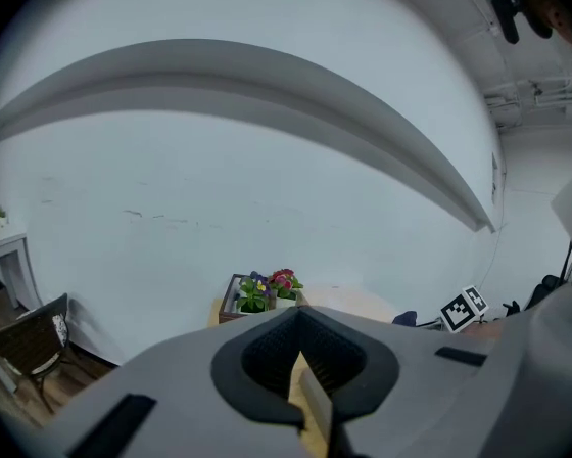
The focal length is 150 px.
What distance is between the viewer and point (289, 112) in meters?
0.433

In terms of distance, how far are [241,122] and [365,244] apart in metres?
0.635

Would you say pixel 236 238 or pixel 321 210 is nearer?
pixel 236 238

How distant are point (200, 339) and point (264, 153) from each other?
48.1cm

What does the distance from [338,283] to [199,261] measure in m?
0.530

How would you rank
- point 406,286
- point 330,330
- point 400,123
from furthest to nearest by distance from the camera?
point 406,286, point 400,123, point 330,330

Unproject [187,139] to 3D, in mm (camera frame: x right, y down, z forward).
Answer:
(-299, -268, 390)

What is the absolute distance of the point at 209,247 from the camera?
1.527 ft

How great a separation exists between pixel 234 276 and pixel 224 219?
0.188 meters

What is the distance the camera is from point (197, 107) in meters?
0.373

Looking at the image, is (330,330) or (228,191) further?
(228,191)

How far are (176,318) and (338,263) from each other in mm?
667

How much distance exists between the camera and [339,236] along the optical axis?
55.8 cm

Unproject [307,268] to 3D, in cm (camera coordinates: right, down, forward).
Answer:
(8.0, 14.6, 55.4)

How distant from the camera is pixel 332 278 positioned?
1.924ft

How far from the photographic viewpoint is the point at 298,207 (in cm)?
50.4

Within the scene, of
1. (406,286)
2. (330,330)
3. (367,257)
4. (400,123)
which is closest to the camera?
(330,330)

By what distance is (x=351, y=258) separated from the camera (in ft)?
1.931

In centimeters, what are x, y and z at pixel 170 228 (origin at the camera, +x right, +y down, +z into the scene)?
(-36.2, -0.3, 42.6)

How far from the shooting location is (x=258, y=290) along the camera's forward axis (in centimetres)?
35.9

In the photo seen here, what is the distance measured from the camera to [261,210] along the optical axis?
481mm

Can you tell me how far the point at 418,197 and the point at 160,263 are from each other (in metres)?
1.131
